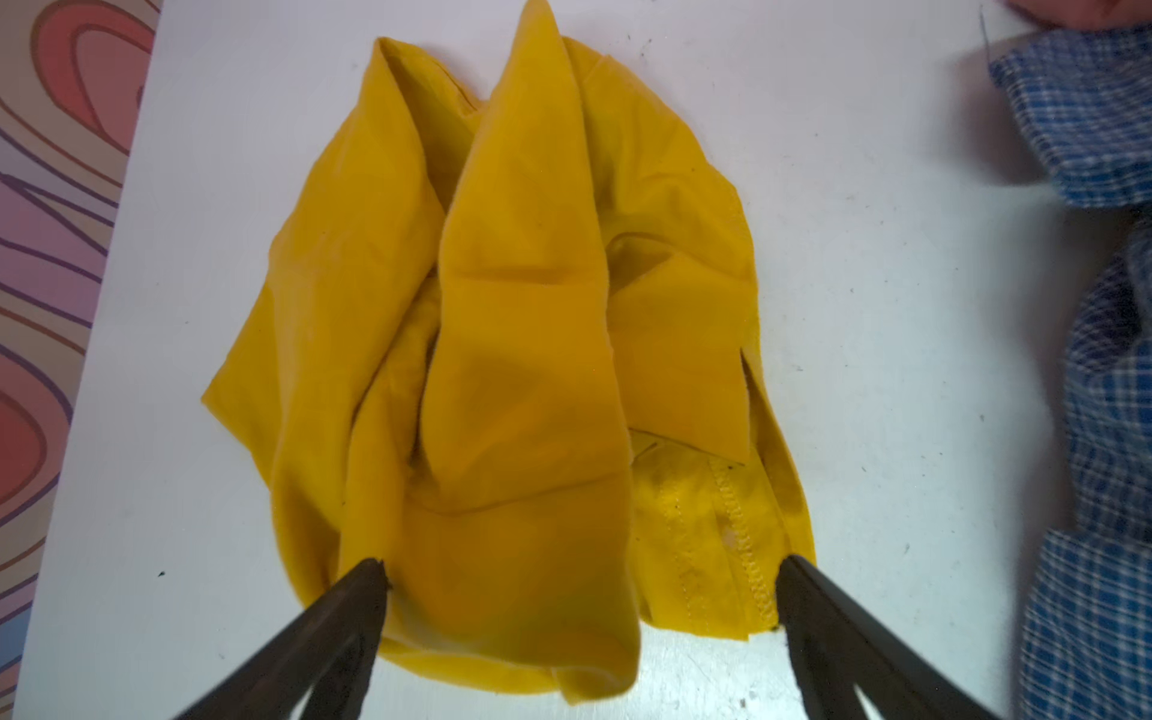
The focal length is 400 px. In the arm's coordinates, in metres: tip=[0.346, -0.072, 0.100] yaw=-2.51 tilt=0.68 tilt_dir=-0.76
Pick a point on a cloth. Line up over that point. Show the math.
Cloth: at (402, 403)
Going straight down, the gripper lands at: (578, 580)
Gap right in the picture ~ -0.060 m
Gap up in the picture ~ 0.043 m
Picture right, in the arm's axes = (cos(yaw), sin(yaw)) = (cos(-2.51), sin(-2.51)) = (-0.807, -0.590)
Picture up, in the arm's axes = (-sin(yaw), cos(yaw)) = (0.590, -0.807)
Move = gap right * picture right + gap up * picture up = -0.060 * (-0.807, -0.590) + 0.043 * (0.590, -0.807) = (0.074, 0.001) m
Goal = tip + move = (0.346, -0.072) + (0.074, 0.001) = (0.420, -0.071) m
Length of the move = sqrt(0.074**2 + 0.001**2) = 0.074 m
Lined up already (within 0.02 m)? 0.074 >= 0.02, so no
